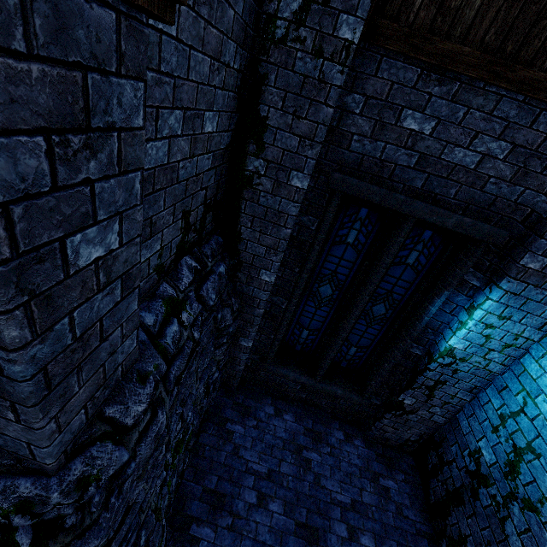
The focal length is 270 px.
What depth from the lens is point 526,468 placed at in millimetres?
3574

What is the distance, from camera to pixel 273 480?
456 centimetres

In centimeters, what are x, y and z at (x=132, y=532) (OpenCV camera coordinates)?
(-126, 233, 245)

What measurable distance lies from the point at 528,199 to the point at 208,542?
6.07m

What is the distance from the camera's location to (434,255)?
420cm

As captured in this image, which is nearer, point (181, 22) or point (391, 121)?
point (181, 22)

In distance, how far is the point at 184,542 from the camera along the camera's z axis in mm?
3676

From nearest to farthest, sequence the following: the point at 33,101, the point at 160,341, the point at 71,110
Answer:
the point at 33,101, the point at 71,110, the point at 160,341

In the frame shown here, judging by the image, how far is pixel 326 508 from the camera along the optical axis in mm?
4453

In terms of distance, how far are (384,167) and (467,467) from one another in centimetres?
486

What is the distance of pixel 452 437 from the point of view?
488 cm

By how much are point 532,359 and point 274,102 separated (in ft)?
16.4

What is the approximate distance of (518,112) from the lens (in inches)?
115

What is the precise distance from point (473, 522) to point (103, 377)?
5487mm

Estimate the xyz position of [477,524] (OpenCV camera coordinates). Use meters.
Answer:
(2.93, 3.61, 3.94)

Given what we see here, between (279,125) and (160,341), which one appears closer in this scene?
(160,341)

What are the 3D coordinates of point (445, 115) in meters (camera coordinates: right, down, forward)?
(1.93, -1.76, 3.06)

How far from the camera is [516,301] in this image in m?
3.65

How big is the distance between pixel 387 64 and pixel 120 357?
3769mm

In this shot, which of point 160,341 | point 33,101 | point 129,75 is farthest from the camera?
point 160,341

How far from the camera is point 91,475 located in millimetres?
1727

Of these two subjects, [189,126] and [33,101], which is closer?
[33,101]

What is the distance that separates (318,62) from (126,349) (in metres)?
3.21
